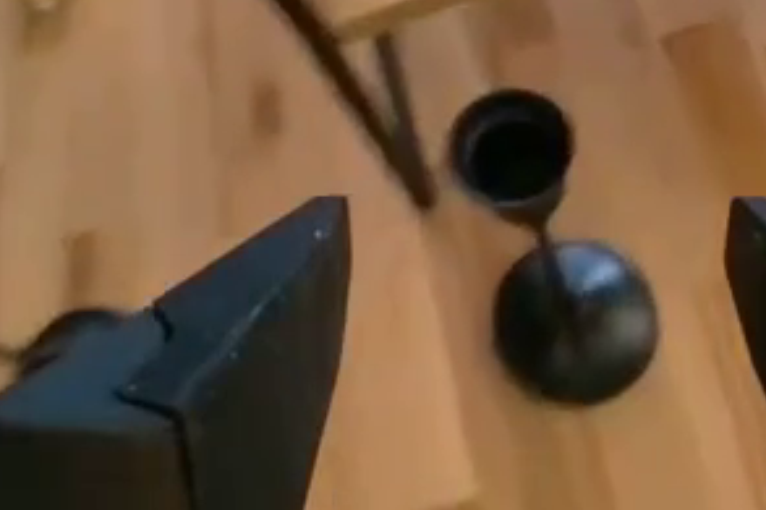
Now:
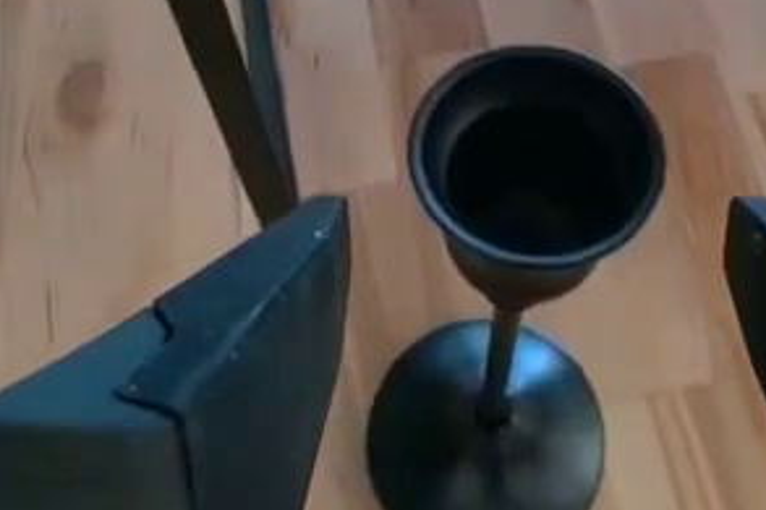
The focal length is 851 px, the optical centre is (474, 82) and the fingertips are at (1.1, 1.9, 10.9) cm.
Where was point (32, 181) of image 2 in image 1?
[243, 175]
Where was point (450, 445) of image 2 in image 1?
[549, 329]
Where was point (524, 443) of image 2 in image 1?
[591, 322]
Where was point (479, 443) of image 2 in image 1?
[565, 325]
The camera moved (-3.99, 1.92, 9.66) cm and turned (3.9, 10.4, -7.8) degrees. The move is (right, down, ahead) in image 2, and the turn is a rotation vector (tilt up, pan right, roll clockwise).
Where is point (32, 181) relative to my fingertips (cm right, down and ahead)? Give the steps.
Match in image 1: (243, 175)
Lens distortion: small, but there's too little parallax to triangulate reliably
Estimated depth: about 29.0 cm
Right of the camera = (x - centre x) * depth / focal length = (32 - 474) * 29.0 / 851 = -15.1 cm
Down from the camera = (y - centre y) * depth / focal length = (181 - 82) * 29.0 / 851 = 3.4 cm
From the fingertips = (right, down, depth) - fingertips = (-15.1, 3.4, 29.0) - (1.1, 1.9, 10.9) = (-16.2, 1.5, 18.1) cm
Between the fingers? no
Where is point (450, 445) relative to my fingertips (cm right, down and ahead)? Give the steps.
Match in image 1: (549, 329)
Lens distortion: small
With the camera's turn undone = (549, 329) rotated by (-3.9, -10.4, 7.8) degrees = (355, 392)
Disparity in x = 355 - 450 = -95 px
Pixels from centre = 355 - 474 = -119 px
Depth = (focal length * move right - pixels from centre * move ahead) / disparity = (851 * (-3.99) - (-119) * 9.66) / (-95) = (-3395.49 - (-1149.54)) / (-95) = -2245.95 / (-95) = 23.6 cm
Right of the camera = (x - centre x) * depth / focal length = (450 - 474) * 23.6 / 851 = -0.7 cm
Down from the camera = (y - centre y) * depth / focal length = (445 - 82) * 23.6 / 851 = 10.1 cm
From the fingertips = (right, down, depth) - fingertips = (-0.7, 10.1, 23.6) - (1.1, 1.9, 10.9) = (-1.8, 8.2, 12.7) cm
Between the fingers? no
